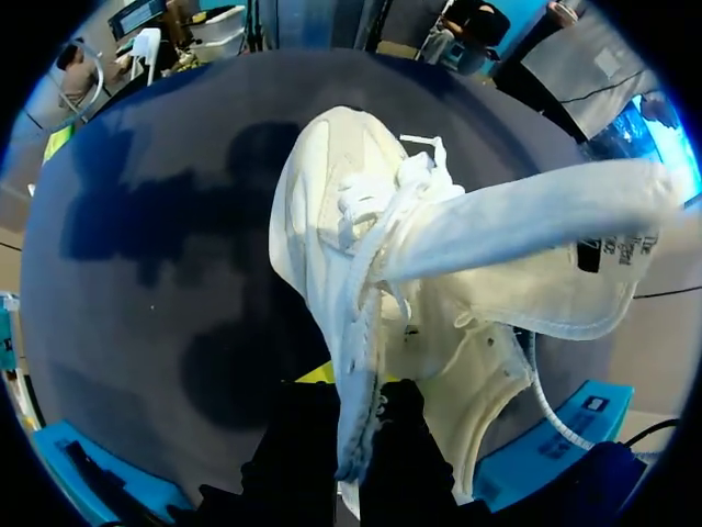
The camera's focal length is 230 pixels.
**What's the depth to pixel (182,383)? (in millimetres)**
166 millimetres.

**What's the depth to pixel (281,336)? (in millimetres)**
189 millimetres.

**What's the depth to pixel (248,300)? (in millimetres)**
189 millimetres.

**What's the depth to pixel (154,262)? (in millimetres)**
177 millimetres.

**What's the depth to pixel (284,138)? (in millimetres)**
214 millimetres.

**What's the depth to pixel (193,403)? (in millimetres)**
164 millimetres.

